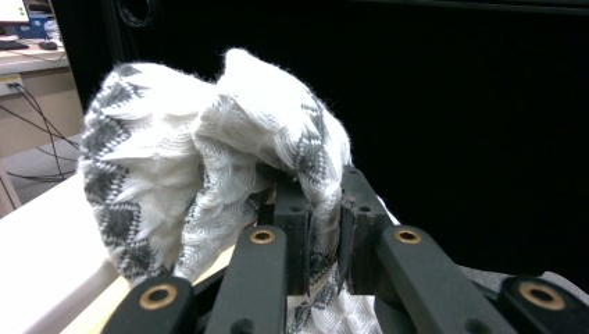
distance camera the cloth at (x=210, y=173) ~8.6 centimetres
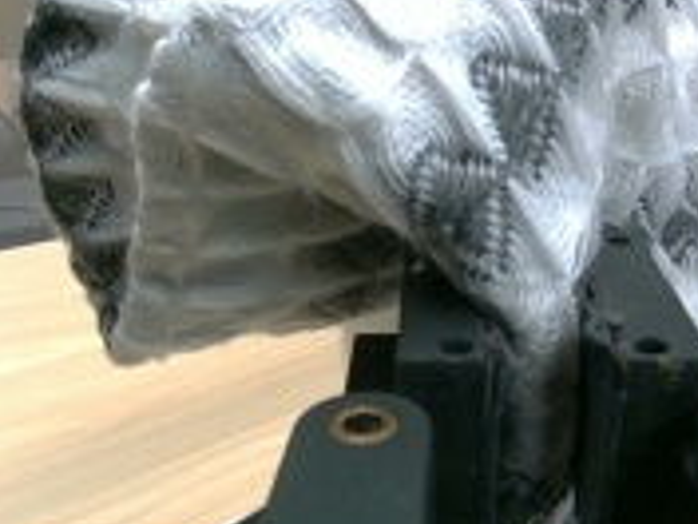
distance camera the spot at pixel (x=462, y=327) ~8.1 centimetres
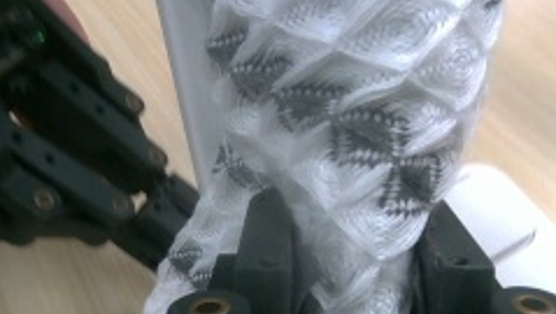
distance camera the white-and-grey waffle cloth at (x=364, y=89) ~7.8 centimetres
